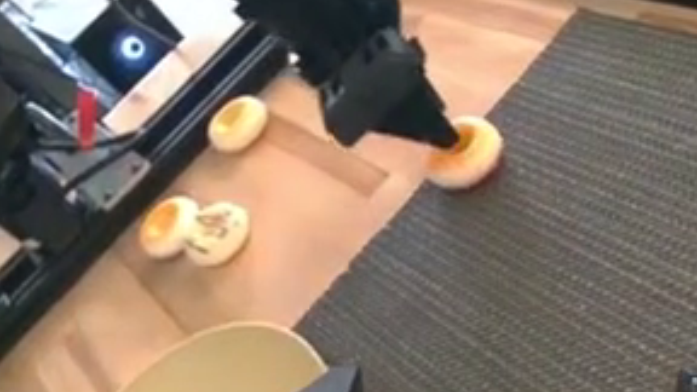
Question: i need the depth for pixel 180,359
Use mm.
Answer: 479 mm.

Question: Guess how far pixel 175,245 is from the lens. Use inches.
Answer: 23.2 in from the camera.

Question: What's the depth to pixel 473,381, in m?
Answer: Maybe 0.384 m.

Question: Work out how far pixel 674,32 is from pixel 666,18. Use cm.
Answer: Roughly 1.6 cm.

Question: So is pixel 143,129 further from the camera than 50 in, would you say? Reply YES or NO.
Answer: NO

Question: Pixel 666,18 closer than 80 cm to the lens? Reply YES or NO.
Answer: YES

